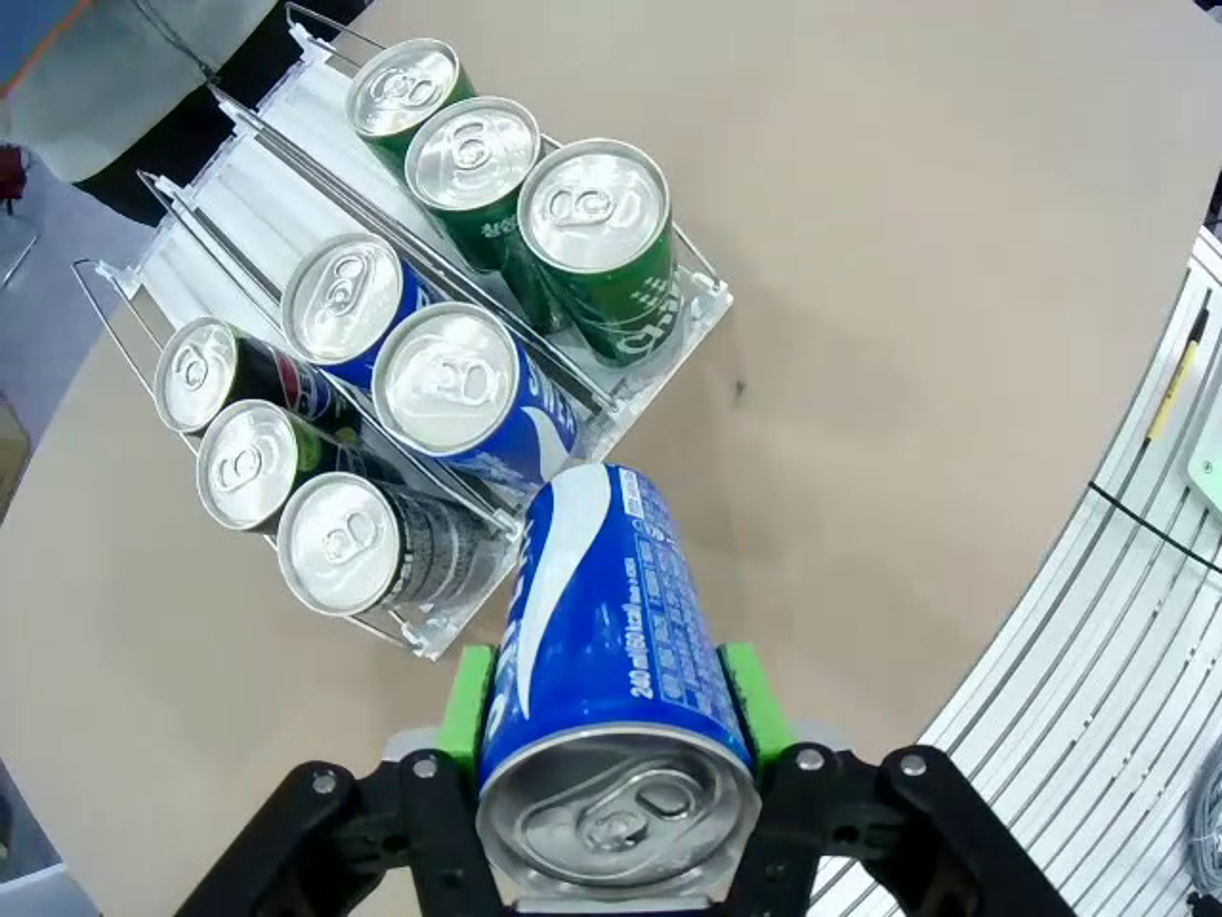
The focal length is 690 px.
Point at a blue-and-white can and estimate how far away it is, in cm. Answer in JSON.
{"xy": [606, 669], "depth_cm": 11.1}
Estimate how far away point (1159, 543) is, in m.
0.427
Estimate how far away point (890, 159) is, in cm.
35.7
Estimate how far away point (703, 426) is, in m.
0.351
